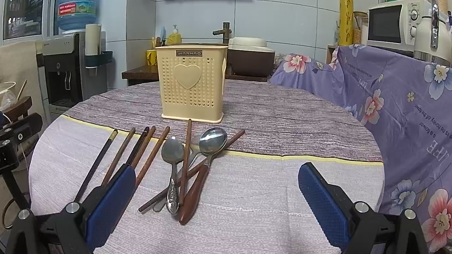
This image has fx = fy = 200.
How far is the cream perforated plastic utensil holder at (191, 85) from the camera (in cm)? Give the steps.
Real span ≈ 13.5 cm
Edge pixels: (159, 82), (224, 84)
Span in pixels = √((224 − 159)² + (84 − 82)²) = 65 px
Depth = focal length × real span ÷ span in pixels = 200 × 13.5 ÷ 65 = 41.5 cm
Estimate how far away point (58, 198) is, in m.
0.17
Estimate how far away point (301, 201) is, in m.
0.20
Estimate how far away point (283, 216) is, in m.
0.18
